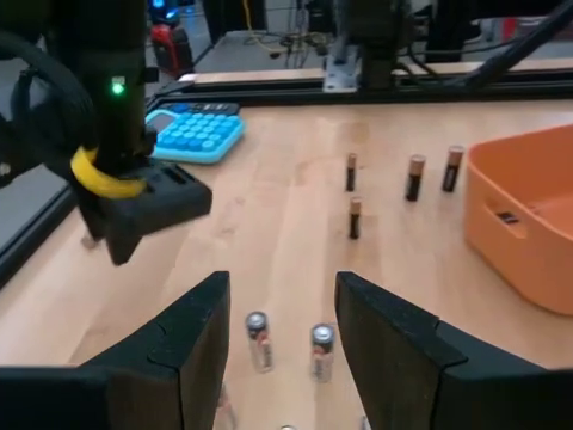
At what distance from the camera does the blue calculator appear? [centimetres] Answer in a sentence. The camera is separated from the blue calculator by 51.9cm.
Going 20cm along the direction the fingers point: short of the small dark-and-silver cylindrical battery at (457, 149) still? Yes.
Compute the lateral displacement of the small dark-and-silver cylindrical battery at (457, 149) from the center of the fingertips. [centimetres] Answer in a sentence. The left/right displacement of the small dark-and-silver cylindrical battery at (457, 149) relative to the tool tip is 19.4cm to the right.
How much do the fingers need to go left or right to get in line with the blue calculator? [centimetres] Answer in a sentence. The lateral move that lines the hand up with the blue calculator is 8.9cm to the left.
